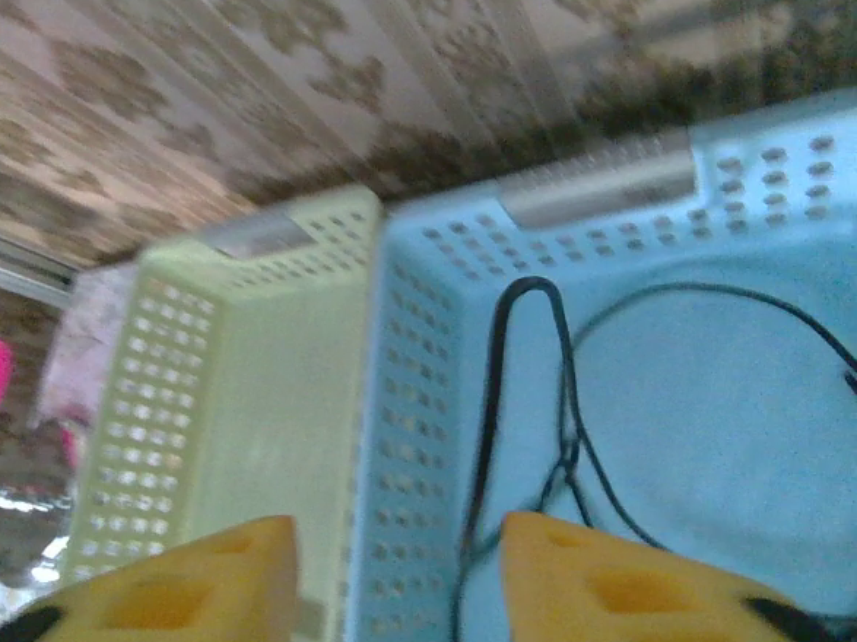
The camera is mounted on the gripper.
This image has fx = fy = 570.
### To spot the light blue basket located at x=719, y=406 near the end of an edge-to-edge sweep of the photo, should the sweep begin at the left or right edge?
Left

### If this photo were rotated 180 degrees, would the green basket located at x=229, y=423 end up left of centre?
No

